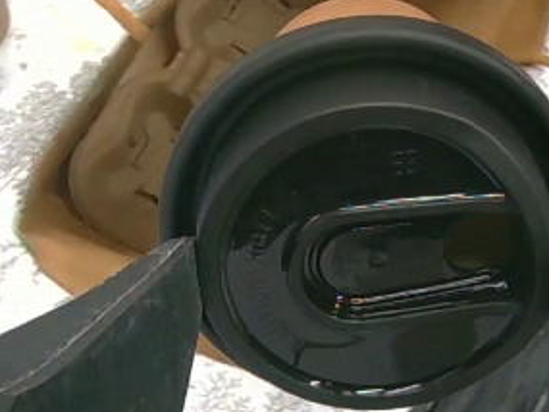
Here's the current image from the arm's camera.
Looking at this photo, what's the depth of the point at (24, 124)? Roughly is fine.
About 52 cm.
Looking at this photo, what's the depth of the point at (270, 389)? Roughly is fine.
About 50 cm.
Where along the depth axis is the point at (528, 262), counting from the camera? Roughly is fine.
About 14 cm.
